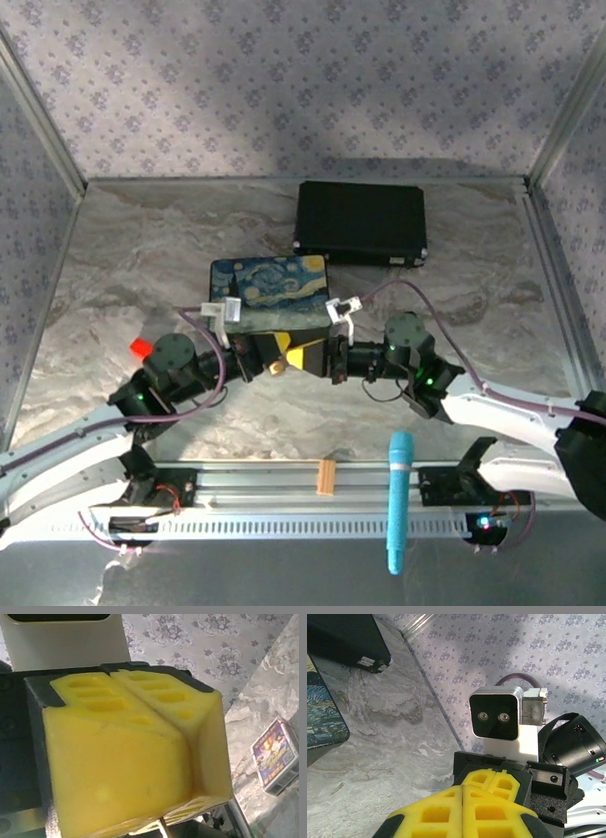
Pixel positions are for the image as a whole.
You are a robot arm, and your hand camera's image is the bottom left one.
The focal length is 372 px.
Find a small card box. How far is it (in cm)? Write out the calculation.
Pixel: (281, 754)
Edges: (258, 776), (296, 738)
Span in the image = √((296 − 258)² + (776 − 738)²) = 54 px
Physical span ≈ 6.3 cm
Distance from the camera = focal length × physical span / span in the image = 372 × 6.3 / 54 = 43.4 cm
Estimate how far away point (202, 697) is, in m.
0.105
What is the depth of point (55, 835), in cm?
9.9
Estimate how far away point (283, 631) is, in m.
0.619
